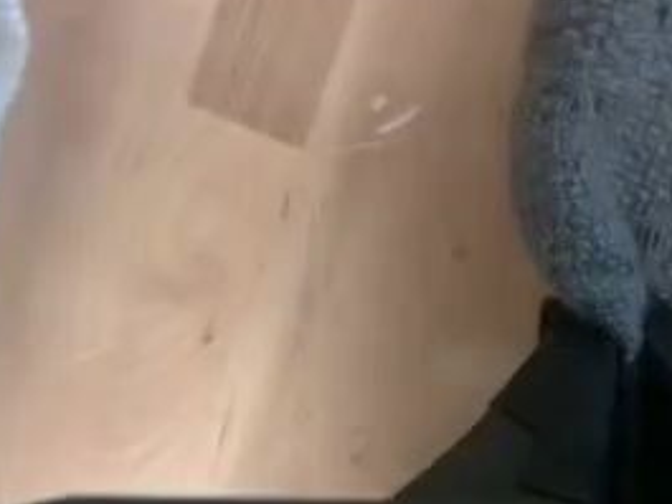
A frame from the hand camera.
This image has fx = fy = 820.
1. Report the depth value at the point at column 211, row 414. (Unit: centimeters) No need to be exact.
about 11 centimetres
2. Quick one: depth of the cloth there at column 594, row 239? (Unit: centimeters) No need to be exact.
about 9 centimetres
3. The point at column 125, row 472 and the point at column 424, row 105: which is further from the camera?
the point at column 125, row 472
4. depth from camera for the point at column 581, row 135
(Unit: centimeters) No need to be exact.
about 9 centimetres
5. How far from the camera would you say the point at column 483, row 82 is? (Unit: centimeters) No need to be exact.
about 9 centimetres
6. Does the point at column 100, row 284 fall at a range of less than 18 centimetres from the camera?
yes
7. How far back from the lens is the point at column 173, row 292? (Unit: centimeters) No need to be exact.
about 11 centimetres
